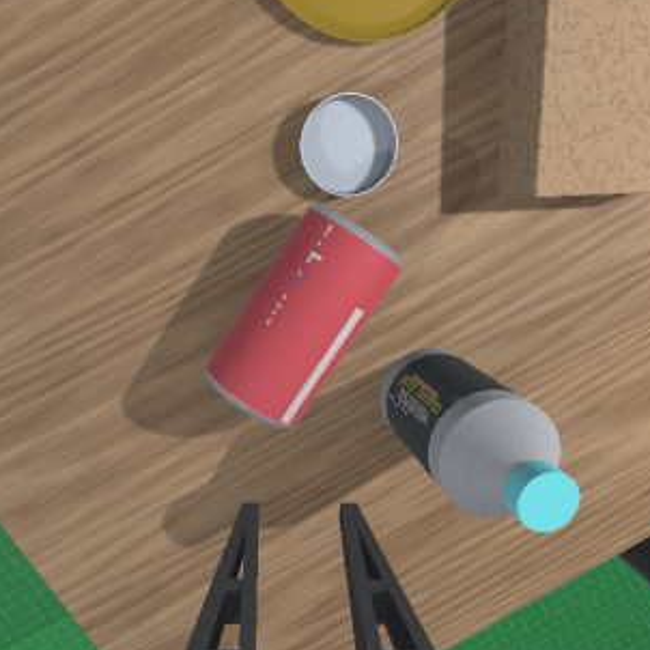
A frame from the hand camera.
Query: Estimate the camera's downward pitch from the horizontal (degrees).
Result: 73 deg
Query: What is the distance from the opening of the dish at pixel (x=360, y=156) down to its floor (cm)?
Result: 1.2 cm
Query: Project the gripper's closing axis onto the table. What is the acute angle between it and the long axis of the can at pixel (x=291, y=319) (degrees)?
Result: 57 deg
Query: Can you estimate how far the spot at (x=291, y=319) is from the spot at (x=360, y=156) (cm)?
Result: 11.9 cm
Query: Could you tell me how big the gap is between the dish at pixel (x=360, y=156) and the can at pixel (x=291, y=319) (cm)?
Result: 1.1 cm
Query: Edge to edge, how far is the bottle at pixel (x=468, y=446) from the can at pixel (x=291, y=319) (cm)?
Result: 4.6 cm
